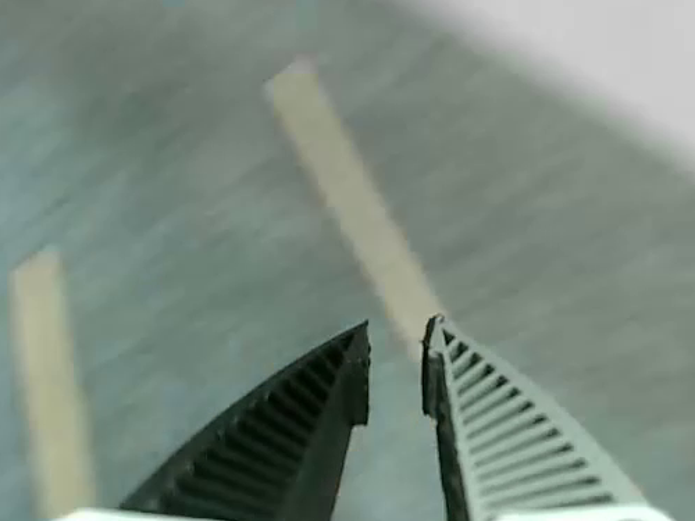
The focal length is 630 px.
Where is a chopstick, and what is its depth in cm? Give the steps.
Pixel: (350, 196)
Endpoints: (335, 221), (381, 197)
Apparent span = sqrt((381 - 335)**2 + (221 - 197)**2) = 52 px
Physical span ~ 1.9 cm
Distance from the camera = focal length * physical span / apparent span = 630 * 1.9 / 52 = 23.0 cm
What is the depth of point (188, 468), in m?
0.088
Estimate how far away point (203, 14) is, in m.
0.252
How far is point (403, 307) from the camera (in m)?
0.197
